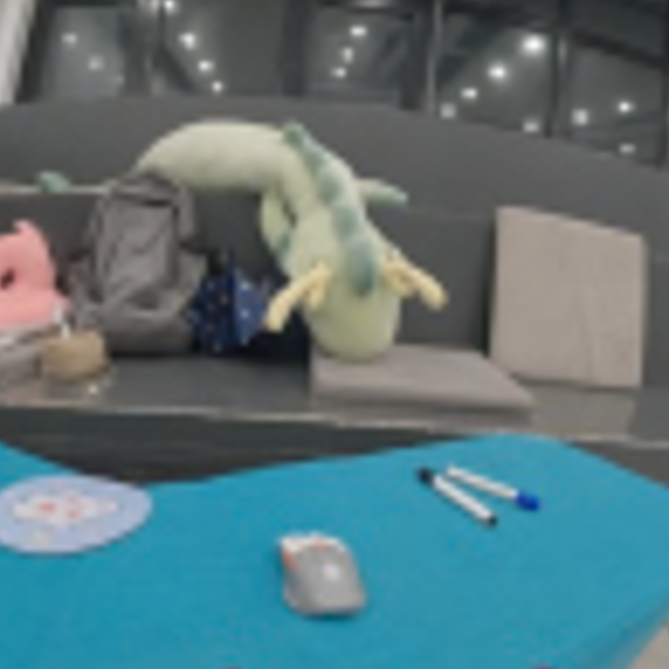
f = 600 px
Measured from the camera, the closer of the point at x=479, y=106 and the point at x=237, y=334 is the point at x=237, y=334.
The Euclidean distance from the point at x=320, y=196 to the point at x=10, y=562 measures 1.09 meters.
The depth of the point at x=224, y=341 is 1.44 meters.
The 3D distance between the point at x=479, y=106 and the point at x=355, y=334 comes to 2.22 meters.
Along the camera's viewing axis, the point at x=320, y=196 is 1.40 meters out.
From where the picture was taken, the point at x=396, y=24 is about 2.91 meters away.
